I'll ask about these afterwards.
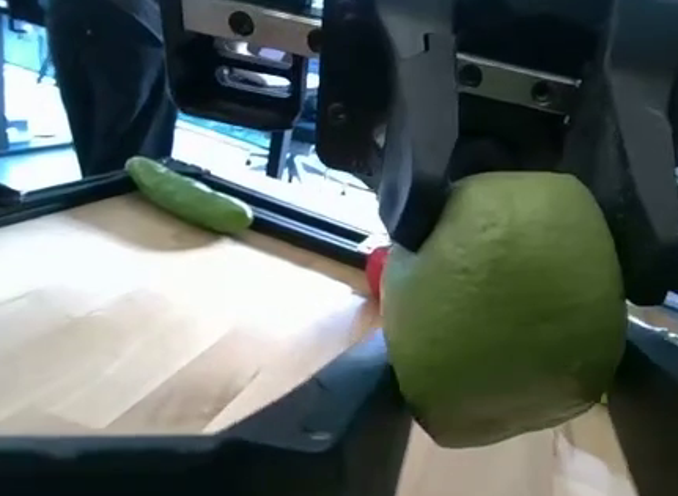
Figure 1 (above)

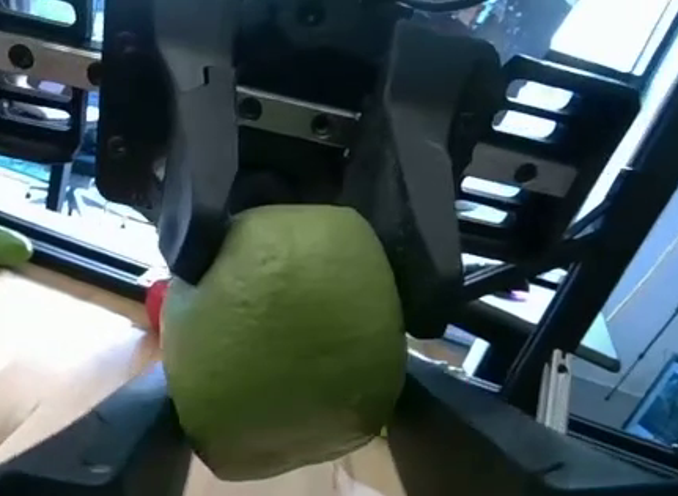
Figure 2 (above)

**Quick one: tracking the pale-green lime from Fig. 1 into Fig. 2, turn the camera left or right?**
left

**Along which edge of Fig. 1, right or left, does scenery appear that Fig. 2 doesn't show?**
left

